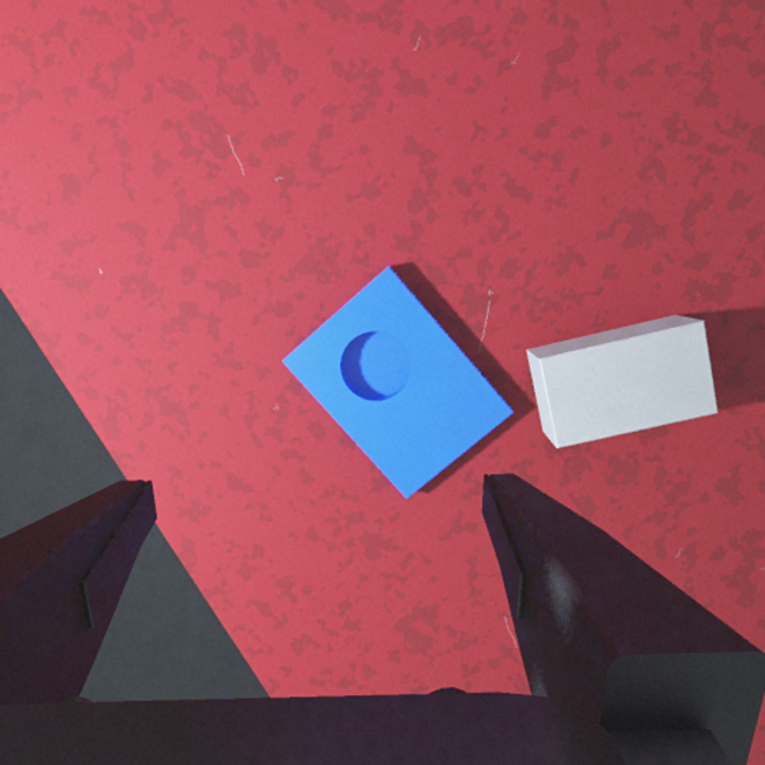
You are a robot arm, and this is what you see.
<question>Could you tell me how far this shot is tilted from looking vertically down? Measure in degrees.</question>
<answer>11</answer>
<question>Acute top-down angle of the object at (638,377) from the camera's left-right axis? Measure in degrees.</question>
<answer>14</answer>
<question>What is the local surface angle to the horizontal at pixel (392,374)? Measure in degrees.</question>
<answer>0</answer>
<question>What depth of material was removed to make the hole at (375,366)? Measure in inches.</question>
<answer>0.4</answer>
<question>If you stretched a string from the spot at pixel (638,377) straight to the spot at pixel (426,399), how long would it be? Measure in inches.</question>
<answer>4.4</answer>
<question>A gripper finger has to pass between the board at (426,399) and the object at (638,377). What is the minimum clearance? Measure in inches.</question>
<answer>0.6</answer>
